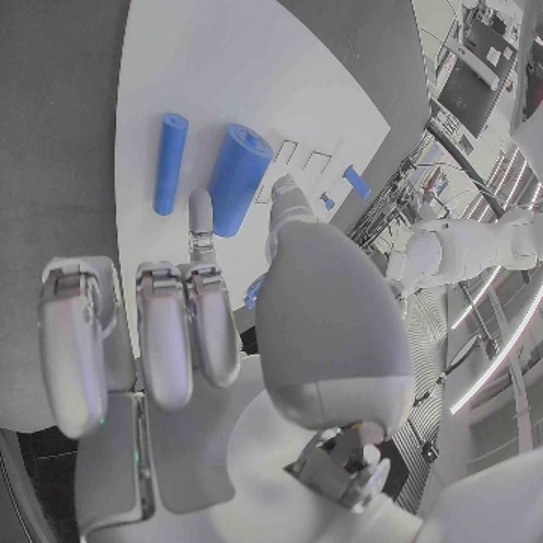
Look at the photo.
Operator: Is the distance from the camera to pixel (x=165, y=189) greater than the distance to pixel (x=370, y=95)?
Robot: Nope
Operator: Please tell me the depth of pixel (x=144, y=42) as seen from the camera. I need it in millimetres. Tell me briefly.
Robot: In camera coordinates, pixel (x=144, y=42) has a depth of 54 millimetres.
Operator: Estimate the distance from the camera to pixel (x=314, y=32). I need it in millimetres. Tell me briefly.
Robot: The z-distance from the camera to pixel (x=314, y=32) is 100 millimetres.
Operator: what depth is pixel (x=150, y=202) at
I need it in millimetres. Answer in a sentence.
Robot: The distance between the camera and pixel (x=150, y=202) comes out to 121 millimetres.
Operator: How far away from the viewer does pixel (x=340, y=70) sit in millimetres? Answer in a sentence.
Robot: Relative to the camera, pixel (x=340, y=70) sits at a depth of 138 millimetres.
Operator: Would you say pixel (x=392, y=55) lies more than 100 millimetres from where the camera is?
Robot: Yep
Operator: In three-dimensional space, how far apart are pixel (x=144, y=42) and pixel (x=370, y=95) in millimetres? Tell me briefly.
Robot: Pixel (x=144, y=42) and pixel (x=370, y=95) are 241 millimetres apart.
